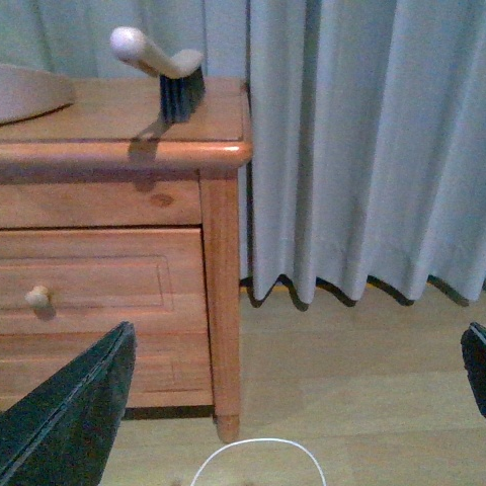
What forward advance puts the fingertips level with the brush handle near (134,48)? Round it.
0.28 metres.
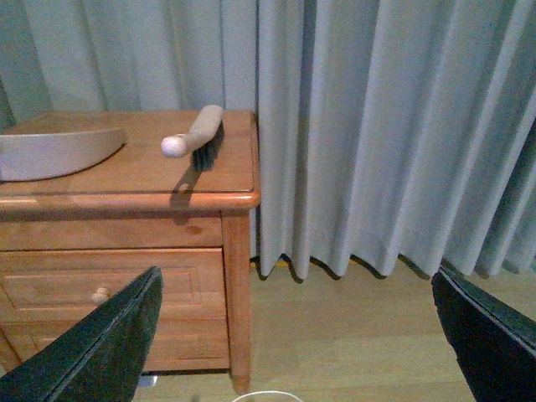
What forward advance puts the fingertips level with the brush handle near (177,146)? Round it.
0.26 metres.
